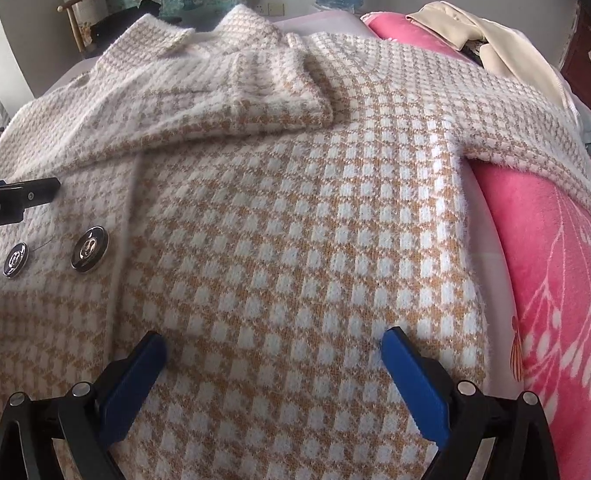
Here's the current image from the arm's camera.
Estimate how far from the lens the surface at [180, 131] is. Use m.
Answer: Approximately 0.153 metres
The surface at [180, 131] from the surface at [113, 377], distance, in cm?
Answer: Approximately 14.7 centimetres
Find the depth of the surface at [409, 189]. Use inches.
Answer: Approximately 5.4 inches
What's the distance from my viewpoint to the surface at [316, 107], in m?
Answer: Approximately 0.161 metres
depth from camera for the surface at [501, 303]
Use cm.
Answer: Approximately 10.9 centimetres
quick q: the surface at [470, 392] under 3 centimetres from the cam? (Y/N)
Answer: N
